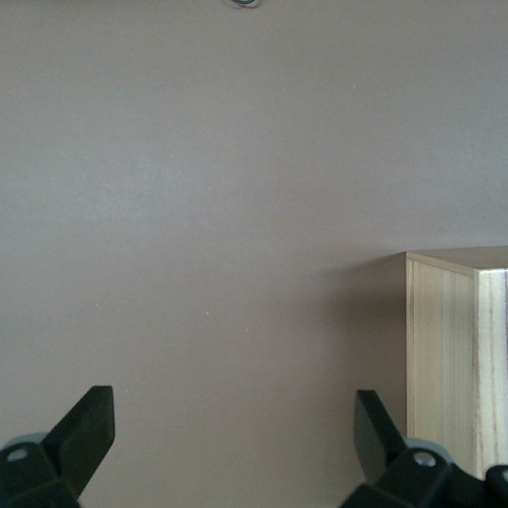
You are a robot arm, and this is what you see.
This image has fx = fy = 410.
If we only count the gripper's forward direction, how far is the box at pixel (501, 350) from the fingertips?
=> approx. 25.6 centimeters
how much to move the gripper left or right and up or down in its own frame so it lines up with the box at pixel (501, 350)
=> right: 26.0 centimeters and down: 5.6 centimeters
